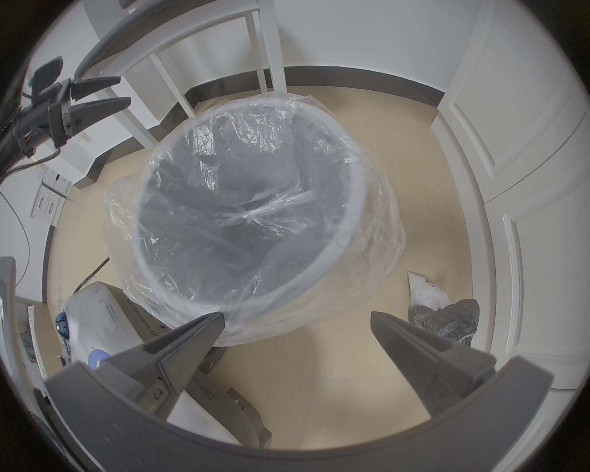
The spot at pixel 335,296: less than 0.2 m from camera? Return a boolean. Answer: false
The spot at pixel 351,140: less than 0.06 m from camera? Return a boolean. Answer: false
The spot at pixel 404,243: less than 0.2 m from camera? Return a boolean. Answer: false
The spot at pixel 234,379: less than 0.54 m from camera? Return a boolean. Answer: true
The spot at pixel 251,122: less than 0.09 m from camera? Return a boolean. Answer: false
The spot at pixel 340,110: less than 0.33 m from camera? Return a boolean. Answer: false
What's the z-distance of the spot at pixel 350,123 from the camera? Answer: 0.445 m
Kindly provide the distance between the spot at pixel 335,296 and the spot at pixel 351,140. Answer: 0.283 m
